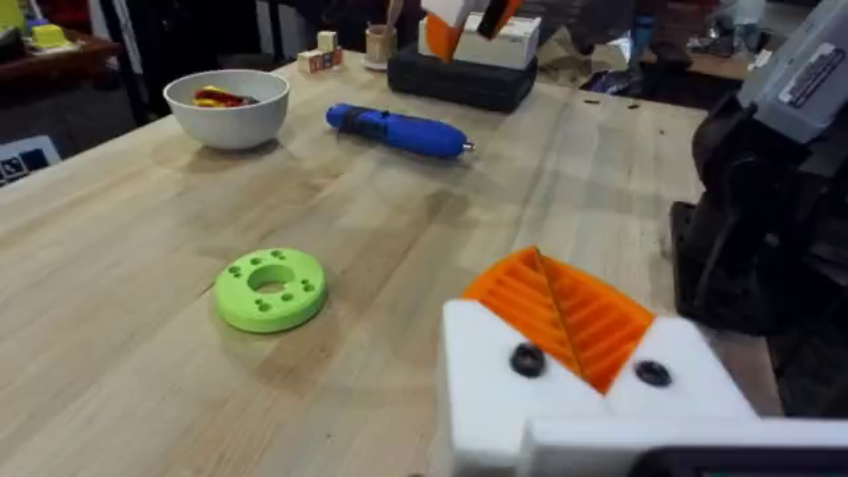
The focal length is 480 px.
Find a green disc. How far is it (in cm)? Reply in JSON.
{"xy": [269, 285], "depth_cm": 41.9}
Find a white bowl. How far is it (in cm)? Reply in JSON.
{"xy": [231, 127], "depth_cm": 57.7}
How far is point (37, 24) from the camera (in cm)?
136.6
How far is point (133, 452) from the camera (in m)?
0.294
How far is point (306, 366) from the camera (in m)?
0.354
